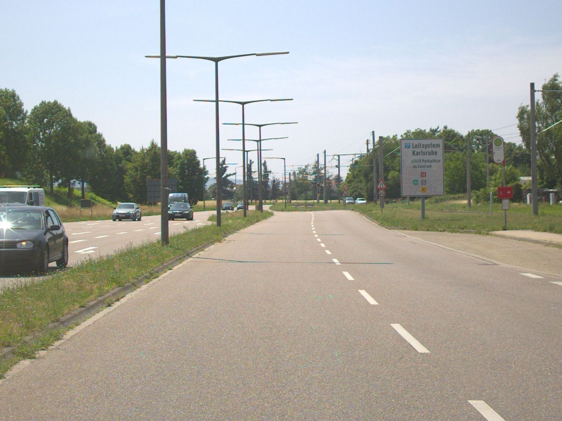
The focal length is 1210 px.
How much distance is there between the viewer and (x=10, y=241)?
966 inches

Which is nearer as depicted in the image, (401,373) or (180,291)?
(401,373)

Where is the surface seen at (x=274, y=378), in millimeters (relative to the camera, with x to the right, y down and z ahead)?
(-60, 1460, 10593)

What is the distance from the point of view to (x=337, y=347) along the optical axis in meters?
12.7

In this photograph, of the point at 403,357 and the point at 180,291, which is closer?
the point at 403,357

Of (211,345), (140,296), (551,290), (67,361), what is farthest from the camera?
(551,290)

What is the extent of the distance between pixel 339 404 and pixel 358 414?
385mm

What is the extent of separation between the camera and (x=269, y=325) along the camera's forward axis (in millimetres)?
15144

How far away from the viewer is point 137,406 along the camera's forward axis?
9071 mm

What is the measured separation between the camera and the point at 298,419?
852 cm

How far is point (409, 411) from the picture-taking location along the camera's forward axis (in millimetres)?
8853

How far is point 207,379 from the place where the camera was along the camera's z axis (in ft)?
34.5

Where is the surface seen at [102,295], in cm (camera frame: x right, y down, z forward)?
(-263, 125, 1779)

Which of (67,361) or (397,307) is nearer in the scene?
(67,361)

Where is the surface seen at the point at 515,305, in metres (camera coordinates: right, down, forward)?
(3.58, 1.44, 18.49)

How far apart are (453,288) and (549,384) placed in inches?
467

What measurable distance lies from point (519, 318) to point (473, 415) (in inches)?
307

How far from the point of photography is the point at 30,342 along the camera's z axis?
1207 cm

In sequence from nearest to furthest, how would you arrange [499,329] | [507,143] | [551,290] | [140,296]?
[499,329] < [140,296] < [551,290] < [507,143]

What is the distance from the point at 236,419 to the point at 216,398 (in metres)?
0.88

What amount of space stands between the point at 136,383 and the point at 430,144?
5815 centimetres

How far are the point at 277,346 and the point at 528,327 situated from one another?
12.6ft

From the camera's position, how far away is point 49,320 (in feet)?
45.3
